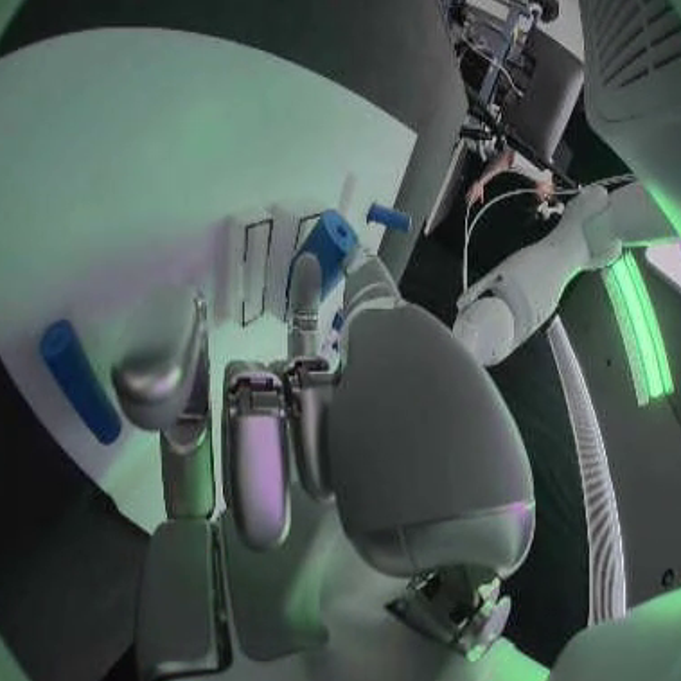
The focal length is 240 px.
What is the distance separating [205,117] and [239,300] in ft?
0.267

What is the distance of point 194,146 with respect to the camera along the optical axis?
0.076m

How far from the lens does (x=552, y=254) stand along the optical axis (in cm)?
30.9

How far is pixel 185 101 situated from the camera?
6.3 cm

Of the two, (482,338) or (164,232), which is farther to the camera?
(482,338)

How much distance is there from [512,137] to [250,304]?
0.903 meters

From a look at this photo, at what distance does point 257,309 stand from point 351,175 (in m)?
0.121

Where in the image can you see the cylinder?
[81, 378]

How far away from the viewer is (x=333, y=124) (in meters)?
0.138

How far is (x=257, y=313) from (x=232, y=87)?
10.6 centimetres

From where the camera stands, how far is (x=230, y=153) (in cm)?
9.2

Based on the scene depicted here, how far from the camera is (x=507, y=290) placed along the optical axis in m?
0.319

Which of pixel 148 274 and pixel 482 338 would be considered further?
pixel 482 338

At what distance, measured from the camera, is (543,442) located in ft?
4.421

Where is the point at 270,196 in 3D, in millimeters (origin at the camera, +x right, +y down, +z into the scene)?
(-41, -67, 128)

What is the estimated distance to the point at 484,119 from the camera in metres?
0.576

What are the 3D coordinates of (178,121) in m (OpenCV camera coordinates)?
(-0.061, -0.066, 0.065)

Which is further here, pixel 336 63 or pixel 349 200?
pixel 349 200
